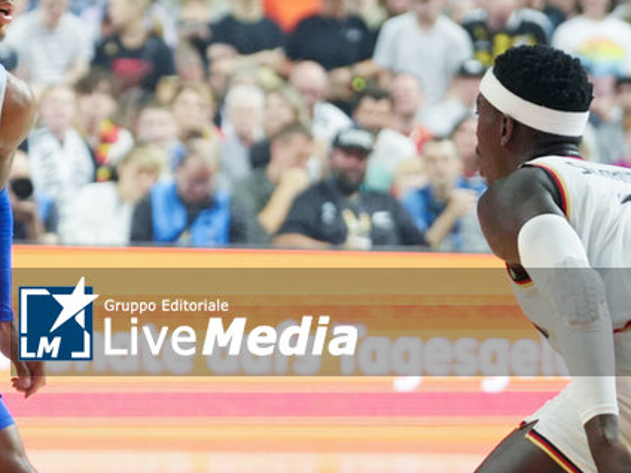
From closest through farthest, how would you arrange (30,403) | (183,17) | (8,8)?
(8,8) < (30,403) < (183,17)

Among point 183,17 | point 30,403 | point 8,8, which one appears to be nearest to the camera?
point 8,8

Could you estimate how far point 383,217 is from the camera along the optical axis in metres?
30.1

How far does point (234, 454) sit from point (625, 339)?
16.5m

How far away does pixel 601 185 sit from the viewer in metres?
9.61

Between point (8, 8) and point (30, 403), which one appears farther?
point (30, 403)

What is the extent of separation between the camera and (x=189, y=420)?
29.1m

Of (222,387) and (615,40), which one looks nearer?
(222,387)

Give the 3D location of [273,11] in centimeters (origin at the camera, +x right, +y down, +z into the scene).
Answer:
(-33, -174, 3476)

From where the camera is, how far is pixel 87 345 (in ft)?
92.3

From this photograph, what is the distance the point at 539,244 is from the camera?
9.19 metres

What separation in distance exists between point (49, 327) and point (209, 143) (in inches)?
109

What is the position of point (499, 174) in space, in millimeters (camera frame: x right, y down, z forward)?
(407, -137, 9977)

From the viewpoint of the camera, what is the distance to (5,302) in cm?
1210

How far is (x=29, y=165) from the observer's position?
97.5ft

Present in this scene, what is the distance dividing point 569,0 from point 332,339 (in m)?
6.39

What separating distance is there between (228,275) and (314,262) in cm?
75

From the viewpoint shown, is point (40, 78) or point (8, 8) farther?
point (40, 78)

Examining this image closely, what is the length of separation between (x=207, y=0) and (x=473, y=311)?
5.67m

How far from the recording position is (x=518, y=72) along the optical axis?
32.0ft

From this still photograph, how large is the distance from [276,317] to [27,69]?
3.40 meters

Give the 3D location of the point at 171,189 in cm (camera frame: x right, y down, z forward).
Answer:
(-95, -31, 2967)

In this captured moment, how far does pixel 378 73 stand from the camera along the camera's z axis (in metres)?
32.8
